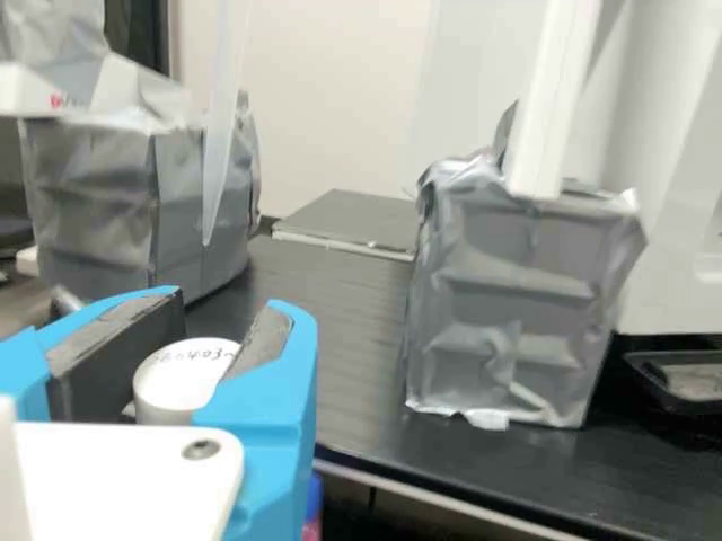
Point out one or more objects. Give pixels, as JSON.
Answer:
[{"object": "white cap", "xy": [181, 383]}]

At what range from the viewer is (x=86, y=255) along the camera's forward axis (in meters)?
0.288

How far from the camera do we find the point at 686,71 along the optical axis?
22.0 cm

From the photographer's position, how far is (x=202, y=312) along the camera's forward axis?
0.316 metres

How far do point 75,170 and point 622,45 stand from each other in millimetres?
299

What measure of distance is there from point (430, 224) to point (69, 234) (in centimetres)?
21.0

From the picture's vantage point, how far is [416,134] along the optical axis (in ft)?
1.706

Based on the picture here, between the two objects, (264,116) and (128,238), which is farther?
(264,116)

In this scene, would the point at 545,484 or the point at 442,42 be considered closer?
the point at 545,484

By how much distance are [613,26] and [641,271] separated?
0.129 m

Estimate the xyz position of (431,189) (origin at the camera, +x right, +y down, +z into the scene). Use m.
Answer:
(0.031, -0.038, 0.232)

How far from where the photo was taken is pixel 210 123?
0.242 metres

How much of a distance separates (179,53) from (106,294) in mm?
984

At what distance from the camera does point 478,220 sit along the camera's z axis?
0.212m

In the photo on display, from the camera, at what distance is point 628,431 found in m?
0.247

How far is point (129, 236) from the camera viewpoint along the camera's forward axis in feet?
0.902

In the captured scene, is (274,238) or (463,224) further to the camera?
(274,238)

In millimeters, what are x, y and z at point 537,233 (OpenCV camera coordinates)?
(74, -16, 212)
